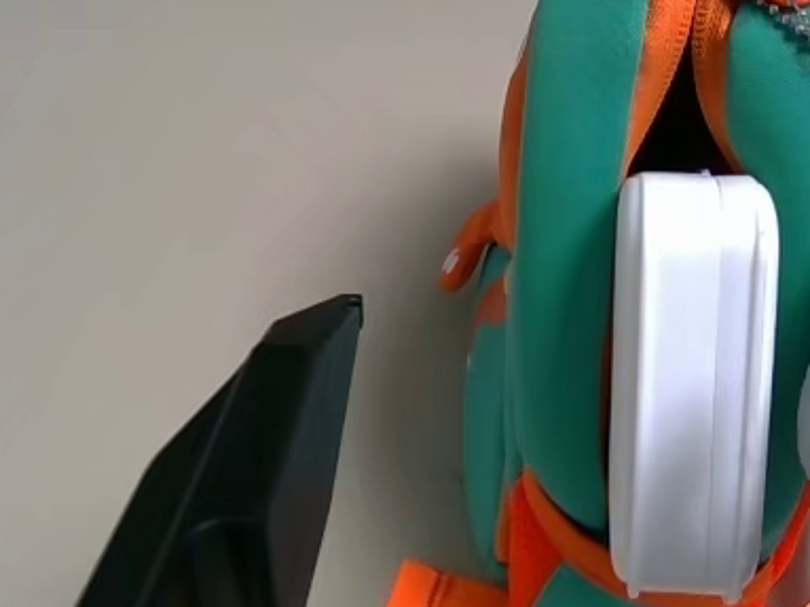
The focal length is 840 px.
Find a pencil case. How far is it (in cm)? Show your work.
Location: (690, 379)
Endpoints: (612, 388), (771, 396)
Size in pixels = sqrt((771 - 612)^2 + (396 - 388)^2) = 159 px
Physical size: about 3.0 cm
Distance = focal length * physical size / size in pixels = 840 * 3.0 / 159 = 15.8 cm
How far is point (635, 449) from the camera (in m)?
0.16
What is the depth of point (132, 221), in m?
0.41
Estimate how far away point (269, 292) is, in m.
0.39
